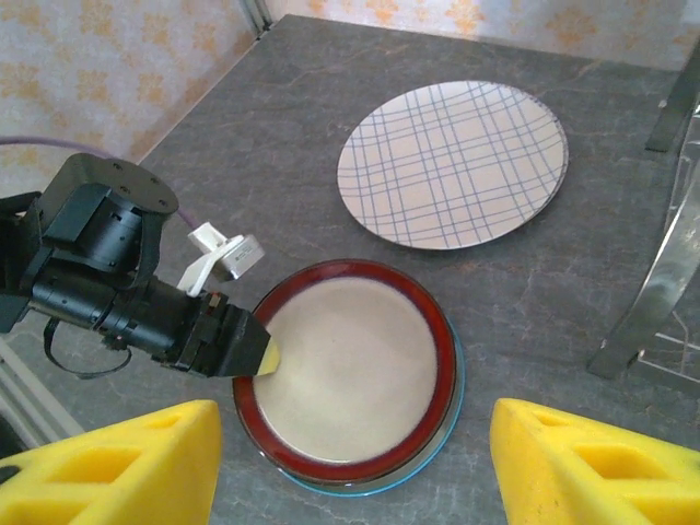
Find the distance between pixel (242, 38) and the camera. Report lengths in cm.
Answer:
~83.1 cm
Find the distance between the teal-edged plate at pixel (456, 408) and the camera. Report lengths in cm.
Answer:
~35.4 cm
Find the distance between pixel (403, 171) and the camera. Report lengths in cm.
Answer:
~50.6 cm
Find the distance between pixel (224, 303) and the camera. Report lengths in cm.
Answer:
~34.6 cm
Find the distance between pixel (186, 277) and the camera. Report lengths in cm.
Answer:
~34.9 cm
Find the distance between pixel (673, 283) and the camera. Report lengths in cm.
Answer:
~23.7 cm
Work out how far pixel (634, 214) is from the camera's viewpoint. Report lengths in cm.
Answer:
~42.3 cm
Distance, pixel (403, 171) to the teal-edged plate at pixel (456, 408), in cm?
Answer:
~27.6 cm
